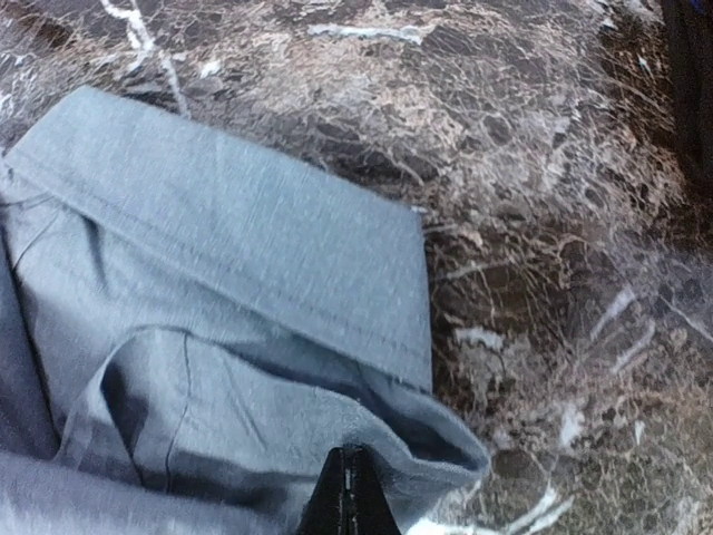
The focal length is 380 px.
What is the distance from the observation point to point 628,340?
10.3cm

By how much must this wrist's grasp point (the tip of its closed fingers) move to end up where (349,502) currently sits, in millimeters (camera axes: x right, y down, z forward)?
(0, -4, -25)

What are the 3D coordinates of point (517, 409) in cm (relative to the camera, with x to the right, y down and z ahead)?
(5.4, 4.5, 10.8)

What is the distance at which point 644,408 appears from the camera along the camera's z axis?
10.1 cm

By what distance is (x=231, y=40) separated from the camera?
12.7 centimetres

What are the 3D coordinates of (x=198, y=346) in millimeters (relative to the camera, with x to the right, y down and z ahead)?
(-41, 22, 100)

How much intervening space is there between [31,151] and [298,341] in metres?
0.118

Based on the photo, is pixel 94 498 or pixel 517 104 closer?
pixel 94 498

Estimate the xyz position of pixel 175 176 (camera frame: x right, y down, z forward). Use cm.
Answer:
(-4.9, -2.6, 10.1)

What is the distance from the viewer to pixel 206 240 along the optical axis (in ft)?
0.319

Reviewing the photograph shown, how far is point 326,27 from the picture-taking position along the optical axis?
12.2 cm

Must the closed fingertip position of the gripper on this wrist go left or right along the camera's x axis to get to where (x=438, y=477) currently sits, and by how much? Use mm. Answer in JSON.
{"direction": "right", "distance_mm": 24}

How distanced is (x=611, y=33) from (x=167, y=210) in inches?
6.89

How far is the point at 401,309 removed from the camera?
9.2 centimetres

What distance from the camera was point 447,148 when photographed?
0.114 metres

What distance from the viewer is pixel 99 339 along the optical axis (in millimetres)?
102

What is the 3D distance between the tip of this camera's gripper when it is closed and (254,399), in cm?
3.0

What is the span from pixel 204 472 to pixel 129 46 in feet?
0.575

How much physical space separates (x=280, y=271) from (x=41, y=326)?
0.320 feet

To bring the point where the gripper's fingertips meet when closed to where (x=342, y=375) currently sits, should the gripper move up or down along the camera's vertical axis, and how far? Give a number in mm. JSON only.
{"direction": "up", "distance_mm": 24}

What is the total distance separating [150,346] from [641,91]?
0.193m

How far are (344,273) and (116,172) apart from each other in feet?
0.254

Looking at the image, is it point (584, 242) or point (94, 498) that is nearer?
point (94, 498)

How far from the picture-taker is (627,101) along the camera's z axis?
4.18 inches
